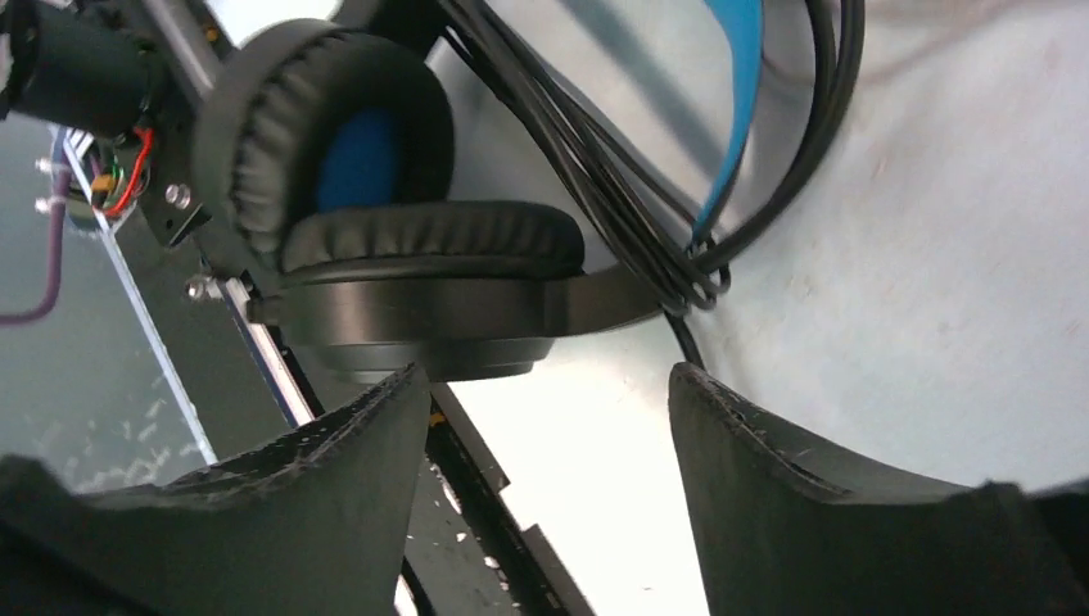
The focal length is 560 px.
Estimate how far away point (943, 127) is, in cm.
18.3
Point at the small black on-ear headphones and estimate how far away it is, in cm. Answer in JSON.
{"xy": [429, 281], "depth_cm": 15.5}
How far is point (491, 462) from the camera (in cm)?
24.6
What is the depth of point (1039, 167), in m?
0.173
